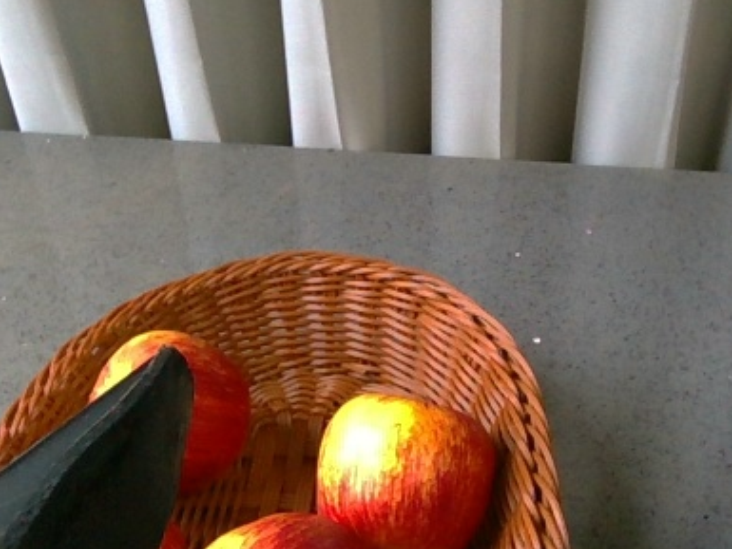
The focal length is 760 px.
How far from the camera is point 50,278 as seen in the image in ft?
1.841

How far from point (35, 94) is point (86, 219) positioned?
18.3cm

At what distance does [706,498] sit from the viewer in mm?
375

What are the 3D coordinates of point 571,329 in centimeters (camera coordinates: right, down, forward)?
(13.2, 3.5, 48.4)

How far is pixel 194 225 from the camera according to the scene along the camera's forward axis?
0.610 m

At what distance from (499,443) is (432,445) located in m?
0.044

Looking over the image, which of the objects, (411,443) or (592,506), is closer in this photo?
(411,443)

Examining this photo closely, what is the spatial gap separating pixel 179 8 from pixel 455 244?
309 mm

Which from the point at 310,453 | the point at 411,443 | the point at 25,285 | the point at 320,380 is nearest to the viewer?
the point at 411,443

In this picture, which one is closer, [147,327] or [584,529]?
[584,529]

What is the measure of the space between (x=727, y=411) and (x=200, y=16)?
0.509 m

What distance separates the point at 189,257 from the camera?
1.878ft

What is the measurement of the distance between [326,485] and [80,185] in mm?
458

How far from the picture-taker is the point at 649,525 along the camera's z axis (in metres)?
0.366

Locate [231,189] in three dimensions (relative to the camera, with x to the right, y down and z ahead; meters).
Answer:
(-0.114, -0.074, 0.654)

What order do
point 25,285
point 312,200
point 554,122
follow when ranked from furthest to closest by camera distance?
point 554,122, point 312,200, point 25,285

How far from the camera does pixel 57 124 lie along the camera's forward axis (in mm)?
746

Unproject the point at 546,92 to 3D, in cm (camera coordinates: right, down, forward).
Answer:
(16.2, -16.3, 66.0)

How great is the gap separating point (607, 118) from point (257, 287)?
14.68 inches

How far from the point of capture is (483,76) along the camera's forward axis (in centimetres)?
62.8

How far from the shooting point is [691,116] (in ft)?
2.098

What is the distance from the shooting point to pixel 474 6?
0.592 m

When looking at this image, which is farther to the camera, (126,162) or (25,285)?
(126,162)
